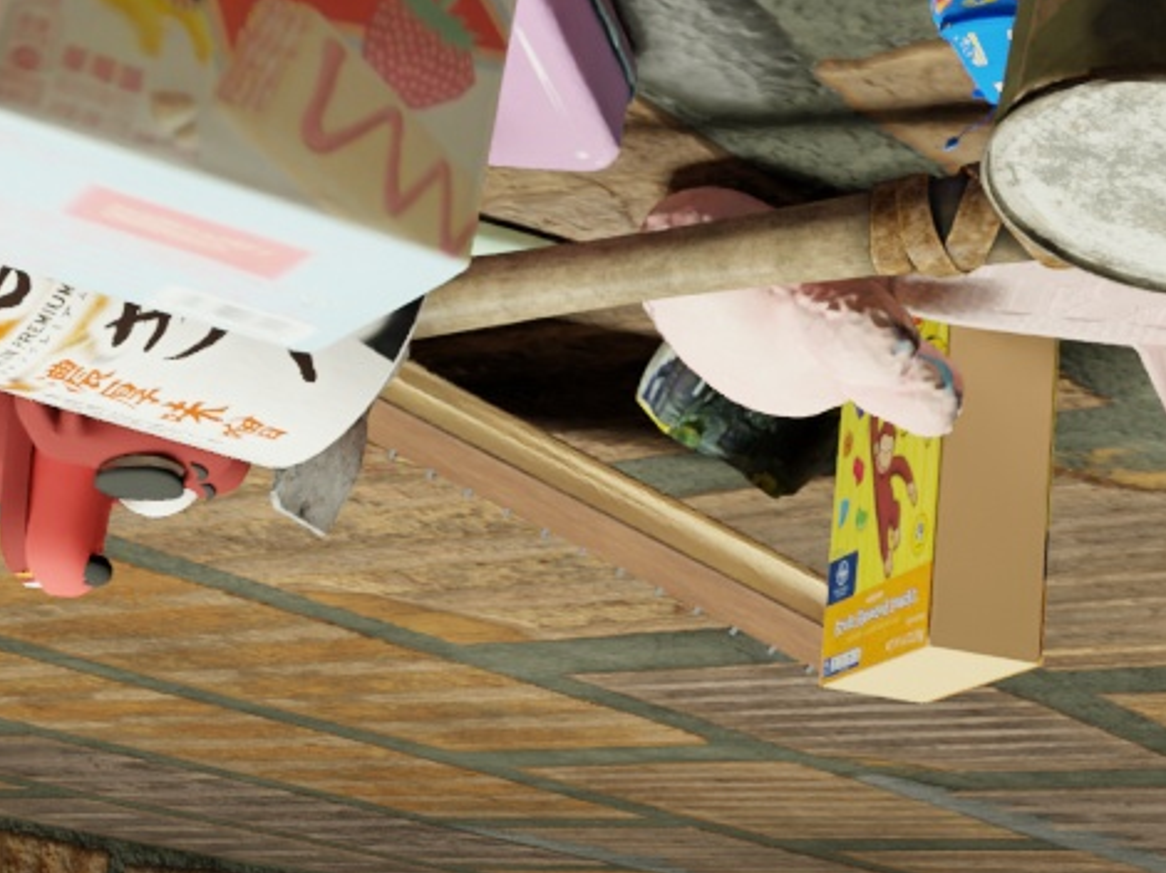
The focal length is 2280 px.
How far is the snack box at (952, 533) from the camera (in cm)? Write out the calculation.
Endpoints: (950, 329), (928, 701)
Real size ≈ 12.6 cm
Size in pixels = sqrt((950 - 928)^2 + (701 - 329)^2) = 373 px
Distance = focal length * real size / size in pixels = 2280 * 12.6 / 373 = 77.0 cm
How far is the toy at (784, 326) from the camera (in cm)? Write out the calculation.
Endpoints: (645, 224), (953, 424)
Real size ≈ 11.3 cm
Size in pixels = sqrt((953 - 645)^2 + (424 - 224)^2) = 367 px
Distance = focal length * real size / size in pixels = 2280 * 11.3 / 367 = 70.2 cm
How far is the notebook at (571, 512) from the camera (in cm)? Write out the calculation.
Endpoints: (381, 400), (819, 624)
Real size ≈ 19.0 cm
Size in pixels = sqrt((819 - 381)^2 + (624 - 400)^2) = 492 px
Distance = focal length * real size / size in pixels = 2280 * 19.0 / 492 = 88.0 cm
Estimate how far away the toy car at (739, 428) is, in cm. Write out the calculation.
Endpoints: (636, 391), (833, 465)
Real size ≈ 7.7 cm
Size in pixels = sqrt((833 - 636)^2 + (465 - 391)^2) = 210 px
Distance = focal length * real size / size in pixels = 2280 * 7.7 / 210 = 83.6 cm
